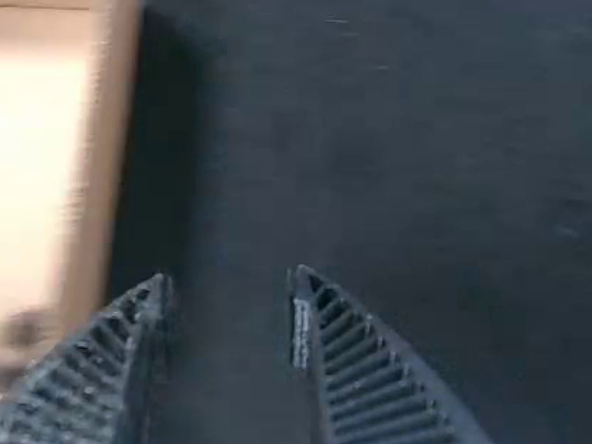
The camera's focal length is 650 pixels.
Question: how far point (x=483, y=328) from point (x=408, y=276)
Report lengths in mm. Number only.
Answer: 27

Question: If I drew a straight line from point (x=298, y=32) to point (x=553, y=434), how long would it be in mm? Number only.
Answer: 156

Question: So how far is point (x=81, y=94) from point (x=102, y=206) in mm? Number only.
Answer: 50

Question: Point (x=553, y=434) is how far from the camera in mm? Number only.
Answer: 200

